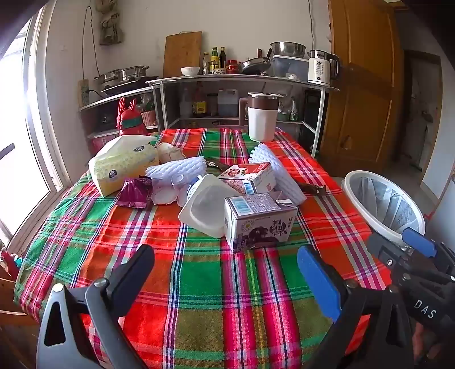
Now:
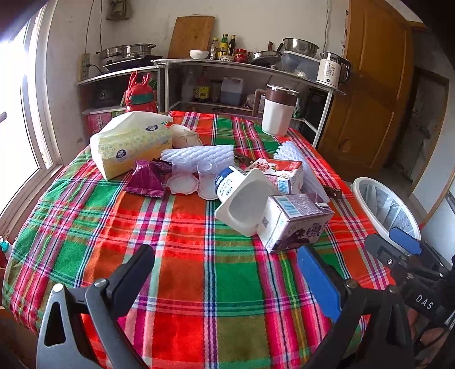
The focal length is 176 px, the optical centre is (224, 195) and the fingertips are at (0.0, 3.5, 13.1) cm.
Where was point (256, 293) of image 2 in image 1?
[216, 289]
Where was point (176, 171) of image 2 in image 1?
[159, 185]
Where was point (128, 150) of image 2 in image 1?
[118, 170]
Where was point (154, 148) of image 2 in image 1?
[142, 166]
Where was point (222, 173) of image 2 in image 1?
[191, 182]
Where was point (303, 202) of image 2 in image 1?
[260, 201]
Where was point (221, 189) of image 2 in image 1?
[188, 197]
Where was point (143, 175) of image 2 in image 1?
[129, 190]
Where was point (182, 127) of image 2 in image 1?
[166, 145]
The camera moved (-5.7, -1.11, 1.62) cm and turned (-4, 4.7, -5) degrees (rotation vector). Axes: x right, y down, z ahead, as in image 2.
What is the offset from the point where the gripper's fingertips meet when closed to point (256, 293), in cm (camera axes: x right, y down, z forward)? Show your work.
In image 1: (216, 289)
Lens distortion: too large to triangulate
Estimated depth ≈ 14.1 cm
Right of the camera ≈ 2.9 cm
Down from the camera ≈ 9.1 cm
Offset = (right, down, depth) − fingertips = (2.9, 9.1, 14.1) − (0.0, 3.5, 13.1) = (2.9, 5.6, 1.0) cm
Would the fingertips close on that exact spot? no
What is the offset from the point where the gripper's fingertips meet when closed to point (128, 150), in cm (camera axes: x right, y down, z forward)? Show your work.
In image 1: (118, 170)
Lens distortion: too large to triangulate
Estimated depth ≈ 23.0 cm
Right of the camera ≈ -14.6 cm
Down from the camera ≈ -6.8 cm
Offset = (right, down, depth) − fingertips = (-14.6, -6.8, 23.0) − (0.0, 3.5, 13.1) = (-14.6, -10.3, 9.9) cm
Would the fingertips close on that exact spot? no
